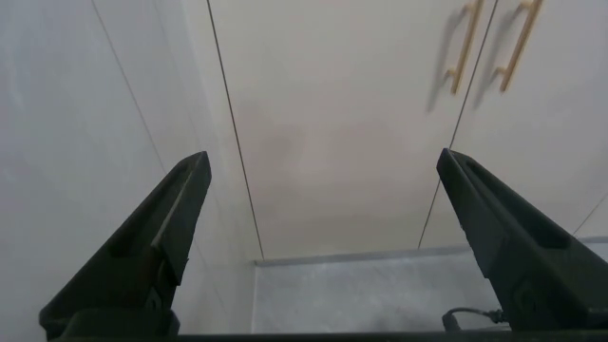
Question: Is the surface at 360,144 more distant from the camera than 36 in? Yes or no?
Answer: No.

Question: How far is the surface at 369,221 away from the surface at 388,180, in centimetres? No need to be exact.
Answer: About 13 cm.

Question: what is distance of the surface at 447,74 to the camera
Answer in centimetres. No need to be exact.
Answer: About 49 cm.

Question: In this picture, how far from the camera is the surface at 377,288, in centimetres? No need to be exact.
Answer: About 81 cm.

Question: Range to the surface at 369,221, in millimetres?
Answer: About 702 mm.

